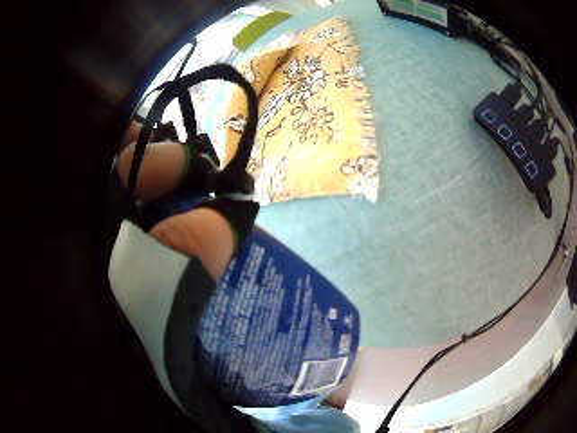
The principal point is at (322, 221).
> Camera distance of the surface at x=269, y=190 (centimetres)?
17.5 cm
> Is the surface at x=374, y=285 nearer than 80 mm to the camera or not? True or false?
false
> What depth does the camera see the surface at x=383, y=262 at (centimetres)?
12.7 cm
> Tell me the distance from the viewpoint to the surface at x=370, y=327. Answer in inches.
6.1 in
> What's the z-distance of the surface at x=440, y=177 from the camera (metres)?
0.087 m
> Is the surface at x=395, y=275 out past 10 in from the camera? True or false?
false
